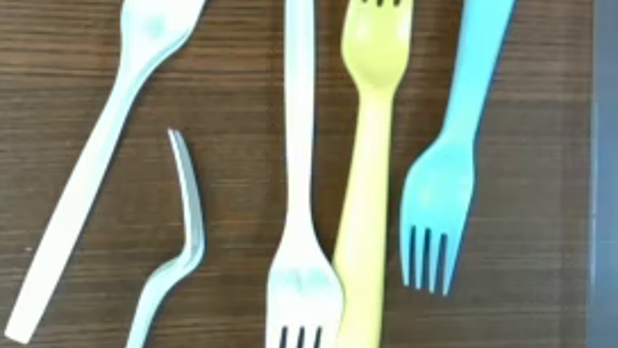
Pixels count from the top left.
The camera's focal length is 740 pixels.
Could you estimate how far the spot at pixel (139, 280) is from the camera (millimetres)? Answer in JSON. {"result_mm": 256}
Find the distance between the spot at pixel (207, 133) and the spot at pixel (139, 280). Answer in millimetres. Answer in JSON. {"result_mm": 59}
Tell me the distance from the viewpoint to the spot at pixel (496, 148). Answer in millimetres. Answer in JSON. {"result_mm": 299}
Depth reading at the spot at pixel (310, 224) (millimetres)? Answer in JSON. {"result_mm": 270}
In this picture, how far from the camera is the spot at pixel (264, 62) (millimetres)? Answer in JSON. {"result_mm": 275}
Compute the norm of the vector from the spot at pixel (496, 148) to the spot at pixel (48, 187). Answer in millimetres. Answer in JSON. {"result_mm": 168}
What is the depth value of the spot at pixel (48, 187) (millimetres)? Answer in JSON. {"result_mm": 249}
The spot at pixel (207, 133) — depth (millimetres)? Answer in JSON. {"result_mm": 267}
